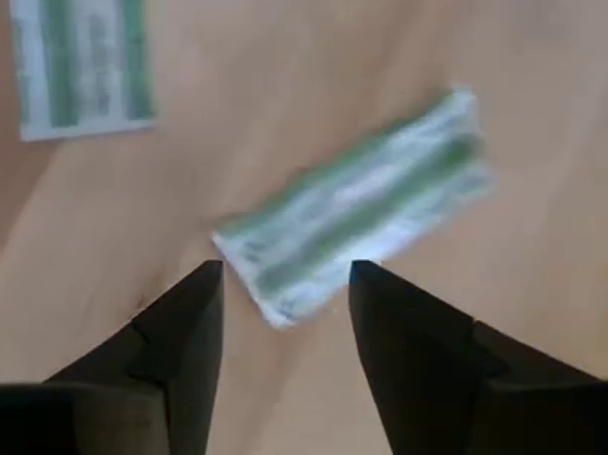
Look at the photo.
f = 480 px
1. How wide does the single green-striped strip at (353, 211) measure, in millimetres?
36 mm
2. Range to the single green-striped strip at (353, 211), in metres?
0.149 m
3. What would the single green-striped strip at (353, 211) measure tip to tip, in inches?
3.6 in
